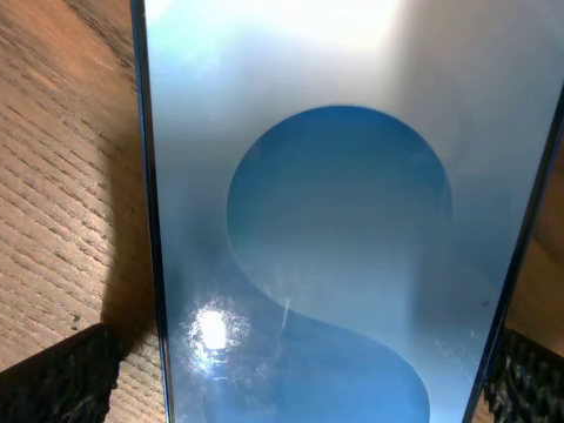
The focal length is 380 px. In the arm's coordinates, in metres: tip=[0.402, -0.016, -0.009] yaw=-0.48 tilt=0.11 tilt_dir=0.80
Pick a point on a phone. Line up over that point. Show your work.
Phone: pixel (354, 118)
Going straight down, the gripper lands at: (299, 347)
Offset right in the picture ≈ 0.010 m
Offset up in the picture ≈ 0.056 m
Picture right, in the arm's axes = (cos(yaw), sin(yaw)) = (cos(-0.48), sin(-0.48)) = (0.887, -0.462)
Picture up, in the arm's axes = (-sin(yaw), cos(yaw)) = (0.462, 0.887)
Move = offset right × picture right + offset up × picture up = 0.010 × (0.887, -0.462) + 0.056 × (0.462, 0.887) = (0.035, 0.045) m
Target = tip + move = (0.402, -0.016) + (0.035, 0.045) = (0.437, 0.029) m
Length of the move = √(0.035² + 0.045²) = 0.057 m
Lined up already (within 0.02 m)? 0.057 ≥ 0.02, so no
